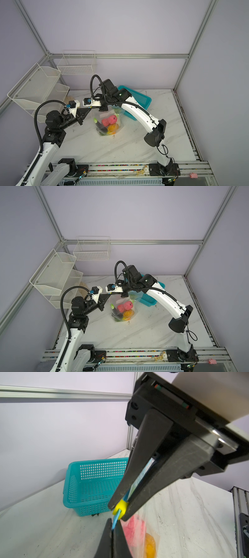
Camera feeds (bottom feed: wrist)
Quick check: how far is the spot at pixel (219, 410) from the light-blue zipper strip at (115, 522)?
roughly 10.8cm

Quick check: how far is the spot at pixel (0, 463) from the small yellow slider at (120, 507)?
roughly 53.0cm

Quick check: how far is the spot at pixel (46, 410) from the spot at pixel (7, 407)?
roughly 11.9cm

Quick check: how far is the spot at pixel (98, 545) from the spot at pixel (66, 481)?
roughly 23.8cm

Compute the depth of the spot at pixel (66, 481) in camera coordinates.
roughly 41.0cm

